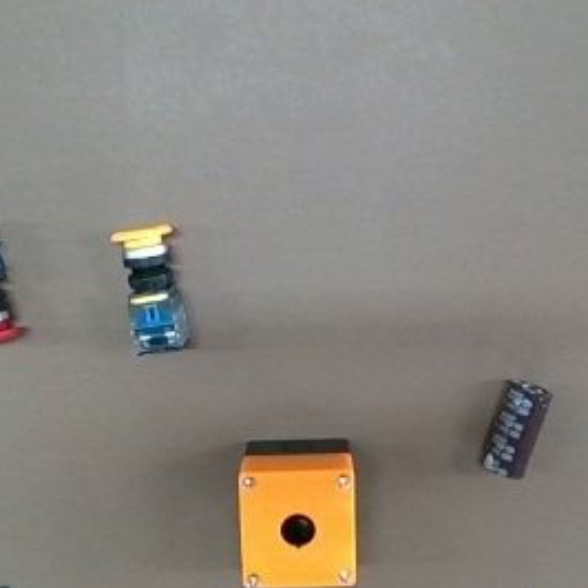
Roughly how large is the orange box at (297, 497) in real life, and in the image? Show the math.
Physical size ≈ 9.4 cm
Endpoints: (296, 440), (299, 586)
Apparent size = √((299 − 296)² + (586 − 440)²) = 146 px
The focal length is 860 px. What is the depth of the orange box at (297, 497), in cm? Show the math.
Distance = focal length × physical size / apparent size = 860 × 9.4 / 146 = 55.4 cm
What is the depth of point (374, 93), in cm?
55.0
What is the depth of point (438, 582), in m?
0.612
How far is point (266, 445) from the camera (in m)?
0.587
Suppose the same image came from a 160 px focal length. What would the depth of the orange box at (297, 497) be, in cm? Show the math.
Distance = focal length × physical size / apparent size = 160 × 9.4 / 146 = 10.3 cm
